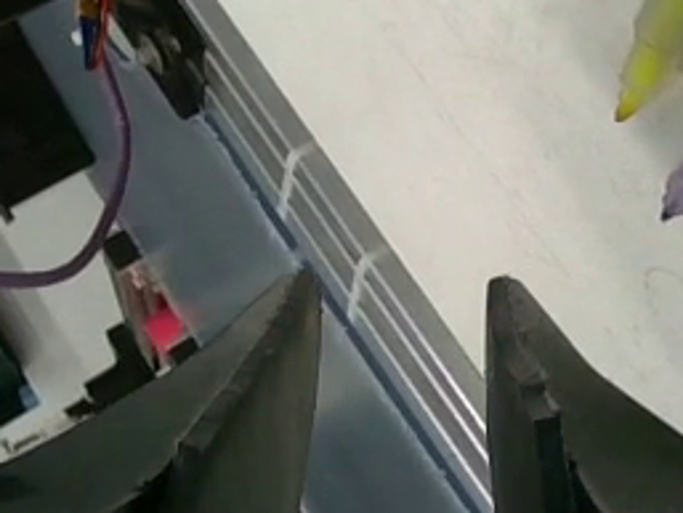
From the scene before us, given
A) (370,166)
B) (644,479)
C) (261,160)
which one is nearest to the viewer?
(644,479)

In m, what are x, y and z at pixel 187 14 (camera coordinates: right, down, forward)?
(-0.059, -0.094, 0.407)

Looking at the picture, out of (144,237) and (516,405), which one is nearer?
(516,405)

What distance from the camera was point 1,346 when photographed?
7.779ft

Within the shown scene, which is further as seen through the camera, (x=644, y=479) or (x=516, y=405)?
(x=516, y=405)

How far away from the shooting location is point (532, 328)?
4.80 inches

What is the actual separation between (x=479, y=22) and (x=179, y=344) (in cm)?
71.0

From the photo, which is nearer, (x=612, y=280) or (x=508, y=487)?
(x=508, y=487)

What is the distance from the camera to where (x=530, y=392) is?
0.331ft

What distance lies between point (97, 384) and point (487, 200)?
96.9 centimetres

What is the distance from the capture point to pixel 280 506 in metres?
0.122

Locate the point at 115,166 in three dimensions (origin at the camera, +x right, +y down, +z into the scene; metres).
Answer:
(-0.170, -0.070, 0.807)

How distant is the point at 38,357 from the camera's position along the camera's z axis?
243.5 centimetres

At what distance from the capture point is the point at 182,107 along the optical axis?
0.461 meters

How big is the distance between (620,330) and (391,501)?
349 mm

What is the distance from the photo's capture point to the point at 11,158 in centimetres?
82.6

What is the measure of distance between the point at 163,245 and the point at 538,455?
0.713 metres

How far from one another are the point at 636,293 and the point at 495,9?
2.57 inches

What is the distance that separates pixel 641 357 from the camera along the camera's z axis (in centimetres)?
22.5

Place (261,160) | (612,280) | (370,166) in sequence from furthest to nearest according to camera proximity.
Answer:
1. (261,160)
2. (370,166)
3. (612,280)

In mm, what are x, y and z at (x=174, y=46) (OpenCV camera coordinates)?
(-66, -84, 418)

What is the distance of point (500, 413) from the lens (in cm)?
11.7

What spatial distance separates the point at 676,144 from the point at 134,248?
30.64 inches
